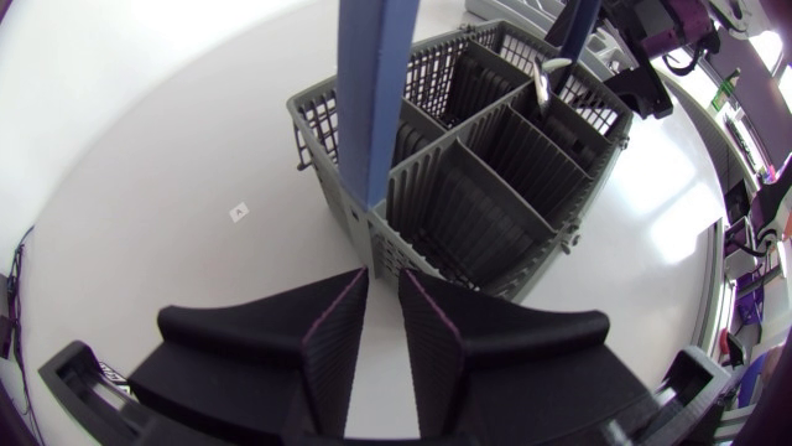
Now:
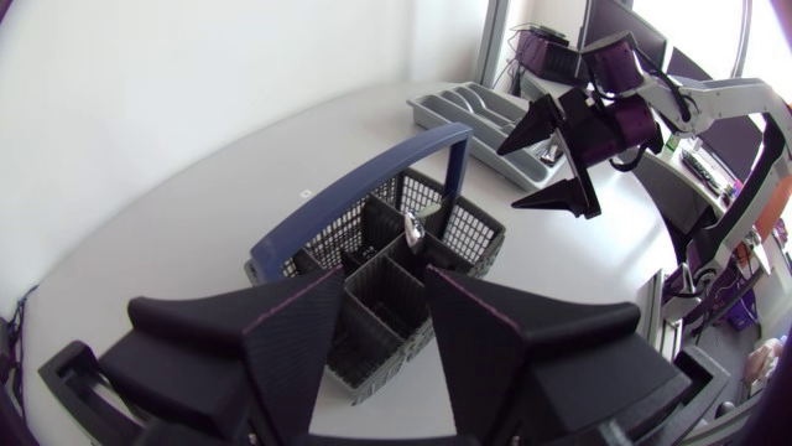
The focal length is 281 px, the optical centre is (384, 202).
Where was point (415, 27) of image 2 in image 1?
out of view
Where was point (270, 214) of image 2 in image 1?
[295, 90]
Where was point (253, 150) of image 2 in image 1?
[275, 32]
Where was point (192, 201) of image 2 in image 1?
[200, 88]
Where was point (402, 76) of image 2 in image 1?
out of view
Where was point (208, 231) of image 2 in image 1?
[216, 115]
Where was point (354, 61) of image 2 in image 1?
out of view
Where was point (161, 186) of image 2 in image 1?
[166, 82]
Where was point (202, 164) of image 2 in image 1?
[215, 52]
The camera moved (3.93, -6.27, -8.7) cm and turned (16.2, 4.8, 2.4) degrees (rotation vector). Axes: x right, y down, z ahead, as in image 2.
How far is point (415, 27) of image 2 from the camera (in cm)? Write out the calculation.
In image 1: out of view, so can't triangulate
Depth ≈ 83.1 cm
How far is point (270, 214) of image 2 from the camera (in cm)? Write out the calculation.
In image 1: (295, 90)
Lens distortion: too large to triangulate
Depth ≈ 42.6 cm
